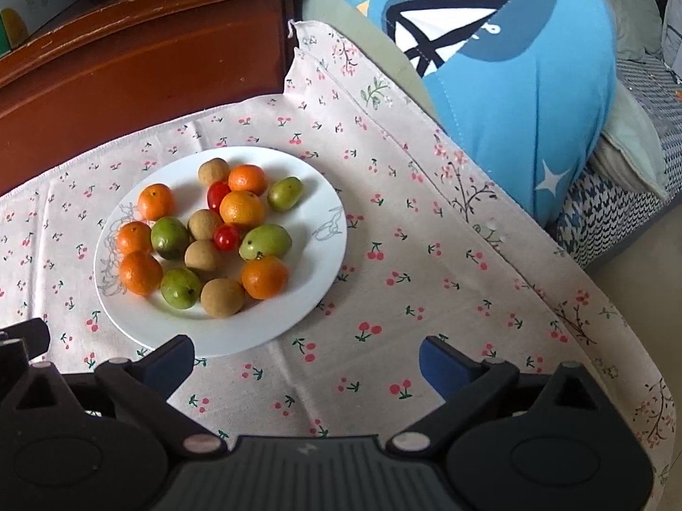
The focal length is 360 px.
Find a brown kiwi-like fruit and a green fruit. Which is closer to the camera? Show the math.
Brown kiwi-like fruit: at (222, 297), depth ≈ 22.0 cm
Green fruit: at (269, 239), depth ≈ 24.3 cm
Compare the depths: 22.0 < 24.3
Closer to the camera: brown kiwi-like fruit
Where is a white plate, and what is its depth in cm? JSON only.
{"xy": [315, 224], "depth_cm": 27.2}
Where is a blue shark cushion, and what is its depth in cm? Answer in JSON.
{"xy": [505, 33], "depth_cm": 13.3}
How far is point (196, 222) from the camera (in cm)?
25.6
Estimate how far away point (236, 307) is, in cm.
22.6
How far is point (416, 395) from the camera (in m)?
0.200
